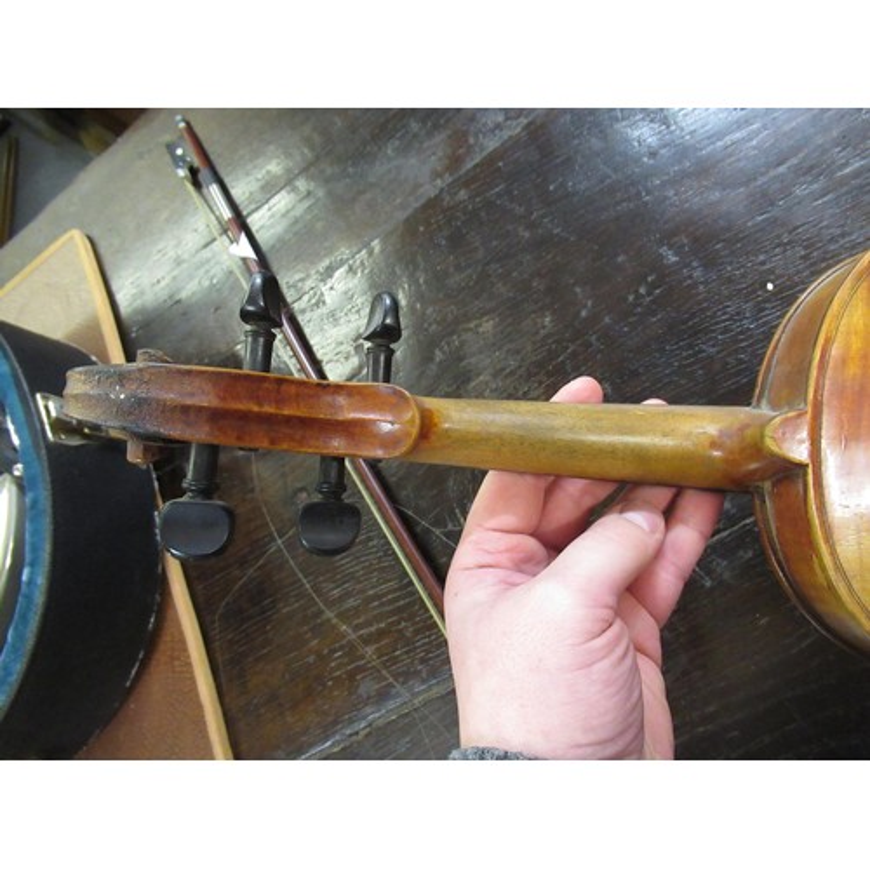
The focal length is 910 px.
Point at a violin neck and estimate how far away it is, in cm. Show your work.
Pixel: (604, 441)
Opposite edges: (420, 430), (792, 461)
Span in the image = sqrt((792 - 420)^2 + (461 - 430)^2) = 373 px
Real span: about 12.0 cm
Distance from the camera = focal length * real span / span in the image = 910 * 12.0 / 373 = 29.3 cm
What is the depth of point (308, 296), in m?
0.42
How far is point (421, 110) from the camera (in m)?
0.42
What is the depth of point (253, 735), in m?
0.42
